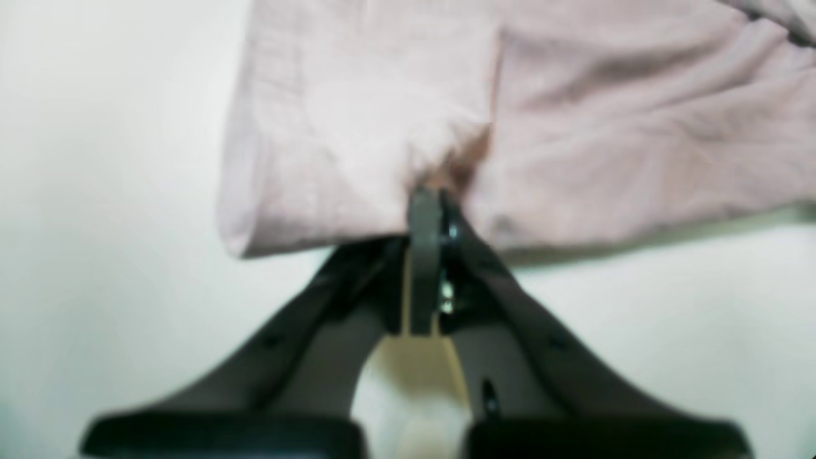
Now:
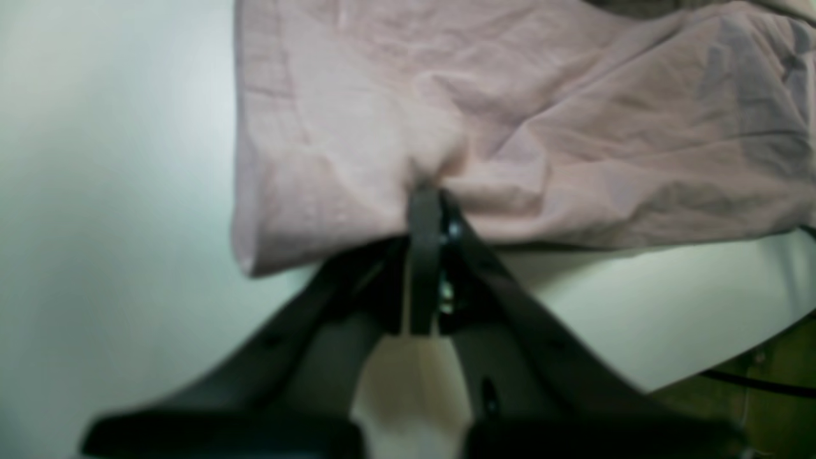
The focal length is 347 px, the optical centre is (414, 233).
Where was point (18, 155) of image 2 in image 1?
[164, 280]
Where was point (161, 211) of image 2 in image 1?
hidden
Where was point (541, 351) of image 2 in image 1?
on the gripper
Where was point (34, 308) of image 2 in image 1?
hidden
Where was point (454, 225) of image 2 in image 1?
on the gripper
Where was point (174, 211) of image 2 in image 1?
hidden
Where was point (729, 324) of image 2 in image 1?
out of view
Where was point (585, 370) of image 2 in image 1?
on the gripper
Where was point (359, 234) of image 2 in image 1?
moved
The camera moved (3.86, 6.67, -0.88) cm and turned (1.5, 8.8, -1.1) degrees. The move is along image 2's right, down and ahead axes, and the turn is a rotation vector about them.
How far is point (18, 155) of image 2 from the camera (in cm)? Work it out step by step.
In image 1: (164, 280)
Lens distortion: too large to triangulate
Depth ≈ 17.0 cm
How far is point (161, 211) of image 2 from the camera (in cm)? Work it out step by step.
In image 1: hidden, so can't triangulate
Depth ≈ 18.1 cm
